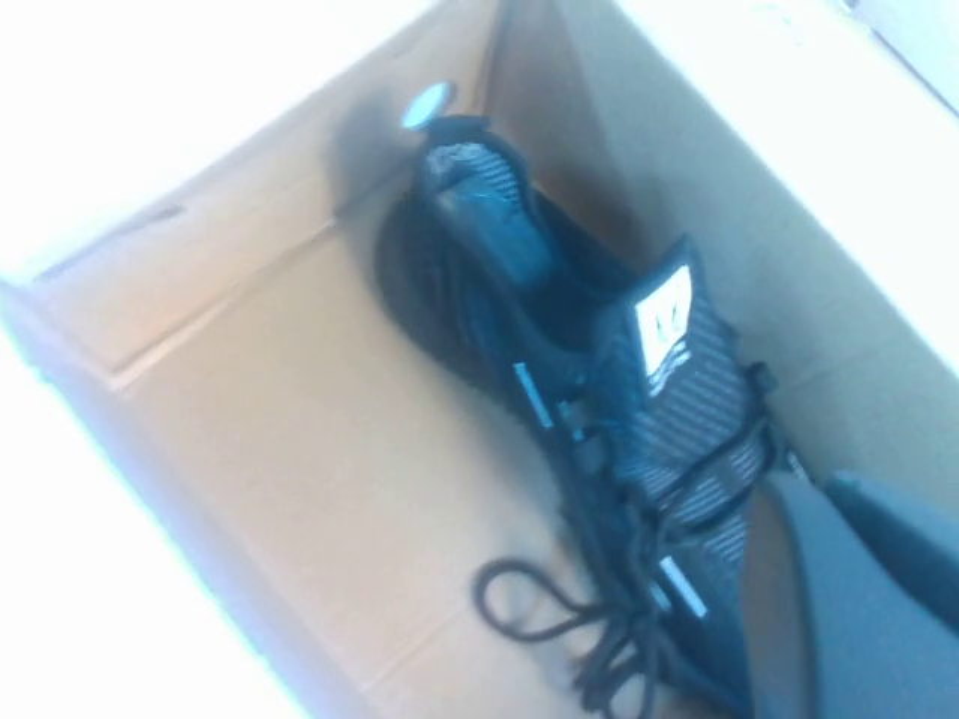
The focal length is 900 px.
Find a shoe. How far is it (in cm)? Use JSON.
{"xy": [610, 360], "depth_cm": 29.1}
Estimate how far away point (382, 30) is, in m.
0.295
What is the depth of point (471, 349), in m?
0.345
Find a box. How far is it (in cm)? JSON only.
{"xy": [334, 483], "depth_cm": 37.2}
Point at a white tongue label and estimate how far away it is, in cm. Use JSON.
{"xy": [664, 310], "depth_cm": 28.2}
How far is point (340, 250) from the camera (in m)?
0.397
